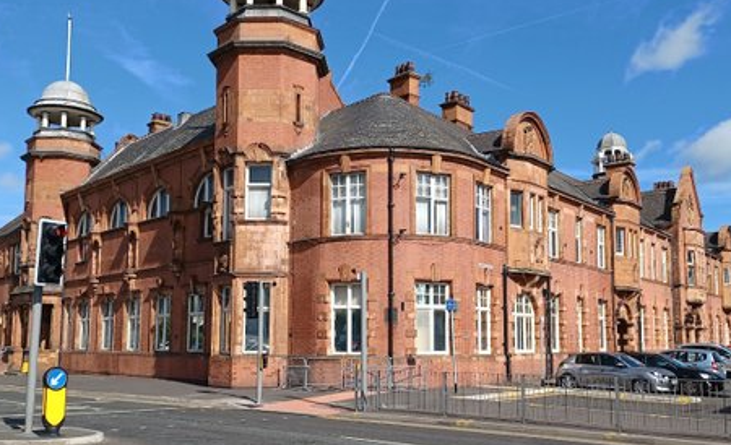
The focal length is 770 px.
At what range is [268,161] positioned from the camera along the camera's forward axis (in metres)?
29.6

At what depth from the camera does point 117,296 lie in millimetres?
38230

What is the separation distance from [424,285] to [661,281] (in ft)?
89.4

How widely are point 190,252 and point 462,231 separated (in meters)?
11.9

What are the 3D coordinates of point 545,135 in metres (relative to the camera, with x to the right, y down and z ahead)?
(8.23, -3.98, 35.20)

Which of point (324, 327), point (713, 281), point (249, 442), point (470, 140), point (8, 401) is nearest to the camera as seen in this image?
point (249, 442)

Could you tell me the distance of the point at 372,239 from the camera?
28.1m

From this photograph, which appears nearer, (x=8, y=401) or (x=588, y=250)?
(x=8, y=401)

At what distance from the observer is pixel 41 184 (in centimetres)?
4462

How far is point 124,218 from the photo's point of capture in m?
39.4

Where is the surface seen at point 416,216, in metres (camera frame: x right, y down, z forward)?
(1.92, -0.21, 28.76)

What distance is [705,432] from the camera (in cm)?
1502

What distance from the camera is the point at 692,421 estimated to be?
1658 cm

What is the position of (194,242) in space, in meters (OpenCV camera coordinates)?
(-7.40, 0.88, 33.18)

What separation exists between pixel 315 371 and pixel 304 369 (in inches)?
16.3

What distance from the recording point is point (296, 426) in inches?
661

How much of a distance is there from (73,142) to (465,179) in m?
26.4

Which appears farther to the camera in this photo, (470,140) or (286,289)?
(470,140)

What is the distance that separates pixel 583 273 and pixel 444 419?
2379 cm

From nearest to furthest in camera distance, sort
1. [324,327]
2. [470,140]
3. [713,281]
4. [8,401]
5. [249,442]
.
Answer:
[249,442]
[8,401]
[324,327]
[470,140]
[713,281]

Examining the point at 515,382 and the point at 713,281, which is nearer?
the point at 515,382

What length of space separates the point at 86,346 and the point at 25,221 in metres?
9.96

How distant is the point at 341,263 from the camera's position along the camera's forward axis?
28.2 metres
